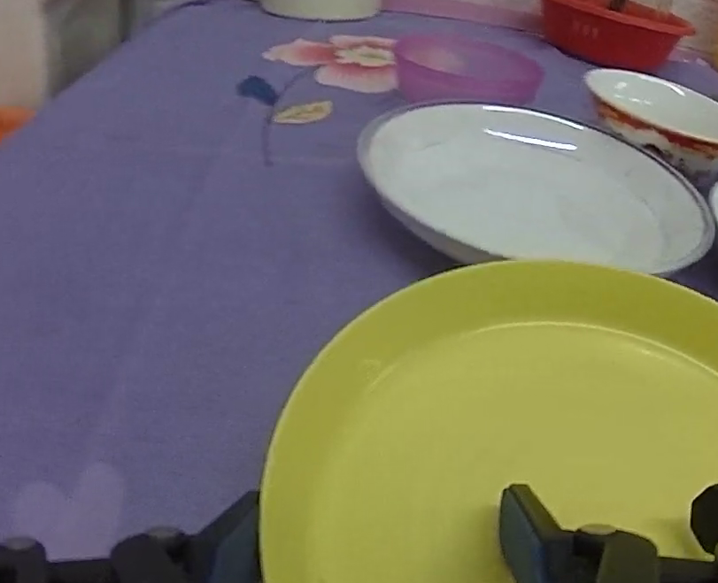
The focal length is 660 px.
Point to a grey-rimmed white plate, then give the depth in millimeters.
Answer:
[537,188], 342 millimeters

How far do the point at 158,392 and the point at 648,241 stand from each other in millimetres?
235

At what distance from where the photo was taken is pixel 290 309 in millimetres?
251

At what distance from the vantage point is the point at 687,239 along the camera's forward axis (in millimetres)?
286

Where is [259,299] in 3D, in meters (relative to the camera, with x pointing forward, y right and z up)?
(0.254, -0.038, -0.003)

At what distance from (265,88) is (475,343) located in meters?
0.305

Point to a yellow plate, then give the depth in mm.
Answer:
(573, 454), 178 mm

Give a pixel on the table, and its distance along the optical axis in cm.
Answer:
(95, 321), 23.7 cm

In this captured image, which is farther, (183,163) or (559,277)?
(183,163)

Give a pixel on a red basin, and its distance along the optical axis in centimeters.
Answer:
(613, 25), 57.4 centimeters

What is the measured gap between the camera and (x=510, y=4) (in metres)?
0.747

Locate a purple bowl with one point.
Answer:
[467, 69]

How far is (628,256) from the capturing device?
295mm

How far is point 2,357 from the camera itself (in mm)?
216

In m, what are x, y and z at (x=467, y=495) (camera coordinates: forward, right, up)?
(0.165, 0.028, -0.053)

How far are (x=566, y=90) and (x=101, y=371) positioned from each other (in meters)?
0.447

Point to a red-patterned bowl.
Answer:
[666,122]

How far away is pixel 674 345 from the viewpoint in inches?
8.04

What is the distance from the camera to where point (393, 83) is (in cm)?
47.6

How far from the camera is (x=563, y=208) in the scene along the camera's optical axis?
32.9 centimetres

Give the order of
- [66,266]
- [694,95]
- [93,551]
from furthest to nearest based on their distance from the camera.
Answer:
[694,95]
[66,266]
[93,551]

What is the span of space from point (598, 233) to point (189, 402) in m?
0.212

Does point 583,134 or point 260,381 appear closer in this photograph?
point 260,381
